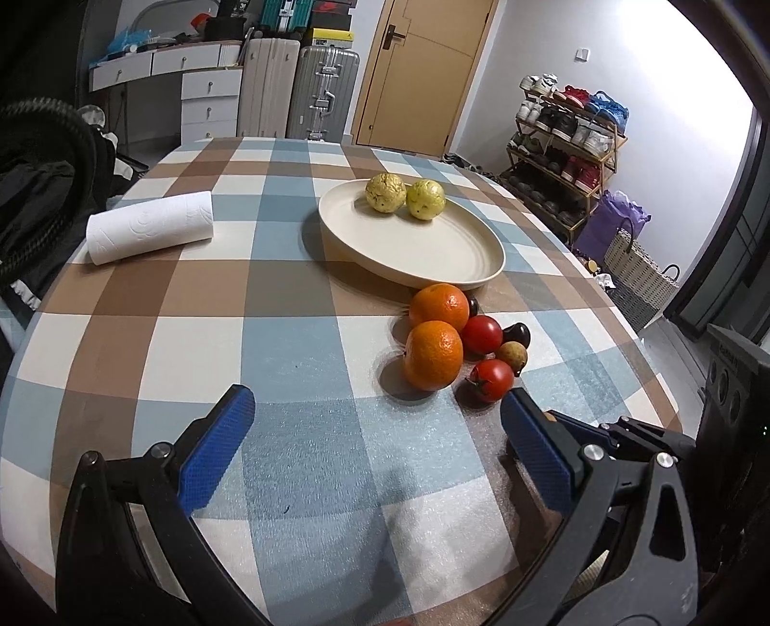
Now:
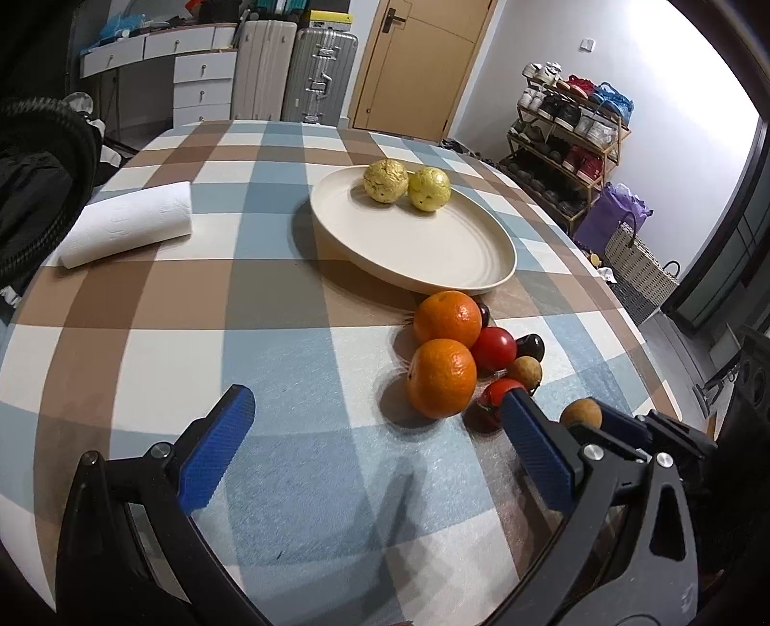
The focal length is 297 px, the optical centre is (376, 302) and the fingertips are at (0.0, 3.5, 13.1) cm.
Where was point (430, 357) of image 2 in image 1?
[421, 334]
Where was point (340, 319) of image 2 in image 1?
[345, 310]
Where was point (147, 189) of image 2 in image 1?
[168, 198]
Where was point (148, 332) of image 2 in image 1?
[174, 319]
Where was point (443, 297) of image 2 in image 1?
[435, 288]
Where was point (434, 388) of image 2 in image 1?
[424, 359]
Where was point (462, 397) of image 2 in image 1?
[450, 369]
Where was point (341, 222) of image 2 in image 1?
[346, 229]
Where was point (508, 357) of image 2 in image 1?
[495, 342]
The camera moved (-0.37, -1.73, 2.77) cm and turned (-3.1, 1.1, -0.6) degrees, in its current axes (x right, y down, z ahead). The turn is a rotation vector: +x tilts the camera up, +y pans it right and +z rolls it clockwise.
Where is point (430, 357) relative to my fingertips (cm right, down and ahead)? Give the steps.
In image 1: (421, 334)
Lens distortion: small
With the camera's turn undone = (421, 334) rotated by (3.1, -1.1, 0.6) degrees = (415, 318)
Shift in y = 318 - 357 = -39 px
Pixels from centre = 318 - 302 = 16 px
Depth = (focal length * move down - pixels from centre * move ahead) / shift = (297 * (-1.73) - 16 * 2.77) / (-39) = (-513.81 - 44.32) / (-39) = -558.13 / (-39) = 14.3 cm
Right of the camera = (x - centre x) * depth / focal length = (430 - 376) * 14.3 / 297 = 2.6 cm
Down from the camera = (y - centre y) * depth / focal length = (357 - 302) * 14.3 / 297 = 2.6 cm
From the fingertips = (right, down, depth) - fingertips = (2.6, 2.6, 14.3) - (0.0, 3.5, 13.1) = (2.6, -0.9, 1.2) cm
Between the fingers? maybe
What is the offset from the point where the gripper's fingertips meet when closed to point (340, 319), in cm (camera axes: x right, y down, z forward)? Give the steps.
In image 1: (345, 310)
Lens distortion: small
With the camera's turn undone = (345, 310) rotated by (3.1, -1.1, 0.6) degrees = (339, 294)
Shift in y = 294 - 319 = -25 px
Pixels from centre = 294 - 302 = -8 px
Depth = (focal length * move down - pixels from centre * move ahead) / shift = (297 * (-1.73) - (-8) * 2.77) / (-25) = (-513.81 - (-22.16)) / (-25) = -491.65 / (-25) = 19.7 cm
Right of the camera = (x - centre x) * depth / focal length = (340 - 376) * 19.7 / 297 = -2.4 cm
Down from the camera = (y - centre y) * depth / focal length = (319 - 302) * 19.7 / 297 = 1.1 cm
From the fingertips = (right, down, depth) - fingertips = (-2.4, 1.1, 19.7) - (0.0, 3.5, 13.1) = (-2.4, -2.4, 6.6) cm
Between the fingers? no
